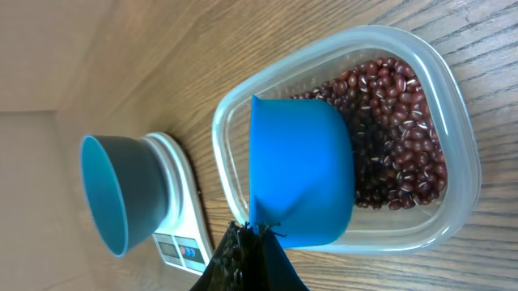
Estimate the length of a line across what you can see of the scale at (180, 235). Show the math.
Actual size ≈ 21.7 cm
Edges: (154, 133), (190, 271)
Size in the image = √((190 - 154)² + (271 - 133)²) = 143 px
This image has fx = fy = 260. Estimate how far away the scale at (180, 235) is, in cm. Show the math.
Distance from the camera = focal length × actual size / size in the image = 260 × 21.7 / 143 = 39.5 cm
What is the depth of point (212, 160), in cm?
33.9
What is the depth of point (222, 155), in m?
0.208
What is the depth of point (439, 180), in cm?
13.3
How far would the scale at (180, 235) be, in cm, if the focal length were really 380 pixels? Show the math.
Distance from the camera = focal length × actual size / size in the image = 380 × 21.7 / 143 = 57.7 cm
